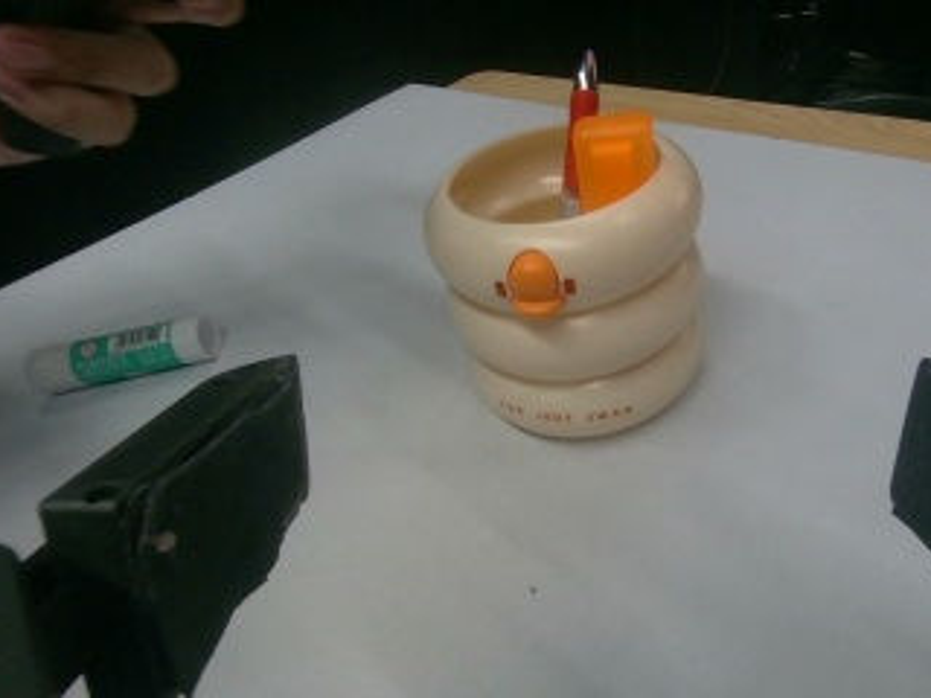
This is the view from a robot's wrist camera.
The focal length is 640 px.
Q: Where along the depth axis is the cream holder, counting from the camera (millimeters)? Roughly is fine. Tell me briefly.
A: About 203 mm.
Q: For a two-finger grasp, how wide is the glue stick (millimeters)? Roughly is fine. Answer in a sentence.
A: I'd say 25 mm.
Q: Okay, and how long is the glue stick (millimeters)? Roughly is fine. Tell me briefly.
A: close to 103 mm
